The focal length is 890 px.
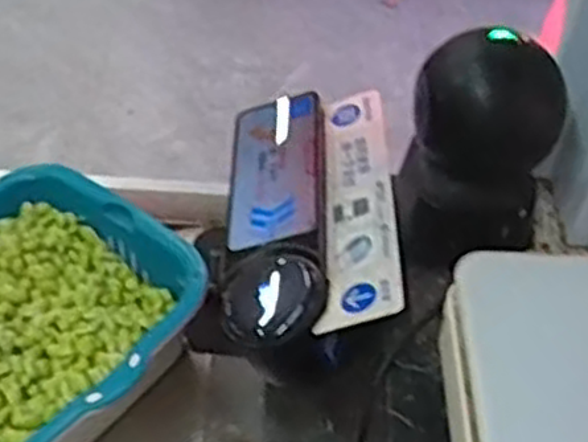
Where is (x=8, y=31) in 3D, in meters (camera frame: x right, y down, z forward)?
(-0.774, -0.515, 2.454)

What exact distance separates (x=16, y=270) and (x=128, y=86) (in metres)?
1.68

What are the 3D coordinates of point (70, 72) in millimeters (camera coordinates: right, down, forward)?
(-579, -386, 2338)

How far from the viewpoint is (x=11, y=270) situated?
0.70 metres

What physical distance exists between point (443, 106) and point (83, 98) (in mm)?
1842

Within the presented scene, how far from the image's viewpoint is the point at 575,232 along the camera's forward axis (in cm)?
61.6

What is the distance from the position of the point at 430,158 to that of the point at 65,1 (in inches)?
85.73

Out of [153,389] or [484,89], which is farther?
[153,389]

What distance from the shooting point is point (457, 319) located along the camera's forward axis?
0.48m

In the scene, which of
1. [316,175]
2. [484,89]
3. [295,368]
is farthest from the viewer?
[316,175]

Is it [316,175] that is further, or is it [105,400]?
[316,175]

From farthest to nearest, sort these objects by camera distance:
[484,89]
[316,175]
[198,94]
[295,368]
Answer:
[198,94], [316,175], [295,368], [484,89]

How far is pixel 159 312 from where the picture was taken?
0.68 metres

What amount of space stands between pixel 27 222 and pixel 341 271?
0.909 feet

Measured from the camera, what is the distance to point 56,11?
8.266 feet

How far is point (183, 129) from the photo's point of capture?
2.24 meters

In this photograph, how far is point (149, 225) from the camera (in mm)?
679

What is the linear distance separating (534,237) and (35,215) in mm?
399

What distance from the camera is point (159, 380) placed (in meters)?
0.69

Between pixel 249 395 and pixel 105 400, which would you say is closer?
pixel 105 400

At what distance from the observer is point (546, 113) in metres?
0.54

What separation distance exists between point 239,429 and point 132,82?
71.07 inches

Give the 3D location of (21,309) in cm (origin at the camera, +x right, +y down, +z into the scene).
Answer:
(-20.7, 6.7, 68.6)
